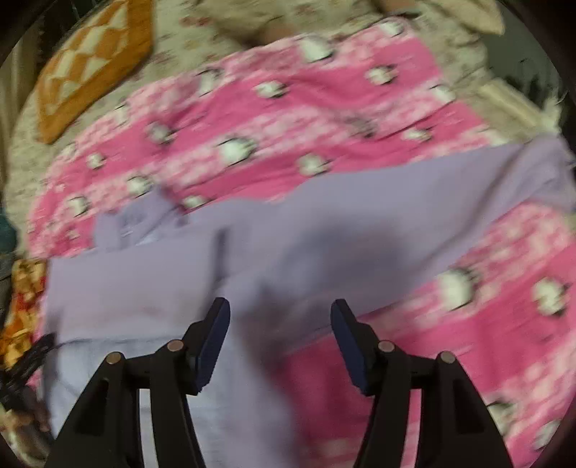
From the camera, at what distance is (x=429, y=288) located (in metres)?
0.156

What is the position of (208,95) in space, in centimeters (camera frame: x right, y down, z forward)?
(-10.3, -22.1, 25.8)

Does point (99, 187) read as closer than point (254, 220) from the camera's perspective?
No

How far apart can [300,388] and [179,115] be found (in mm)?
363

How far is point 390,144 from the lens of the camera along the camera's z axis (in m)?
0.262

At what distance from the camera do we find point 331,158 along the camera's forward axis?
0.916ft

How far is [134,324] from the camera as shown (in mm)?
187

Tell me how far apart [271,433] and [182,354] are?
0.324 ft

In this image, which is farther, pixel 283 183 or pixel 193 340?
pixel 283 183

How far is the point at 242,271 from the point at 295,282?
49 millimetres

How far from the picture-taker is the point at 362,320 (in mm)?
160

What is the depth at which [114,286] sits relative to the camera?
0.766 feet

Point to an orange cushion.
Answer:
(90, 68)

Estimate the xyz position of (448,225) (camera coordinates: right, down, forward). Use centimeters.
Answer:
(16.7, -2.0, 16.8)

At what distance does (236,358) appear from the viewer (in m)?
0.146

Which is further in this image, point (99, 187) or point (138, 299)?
point (99, 187)

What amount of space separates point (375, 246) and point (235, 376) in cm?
15.5

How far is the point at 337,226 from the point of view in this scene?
195 millimetres
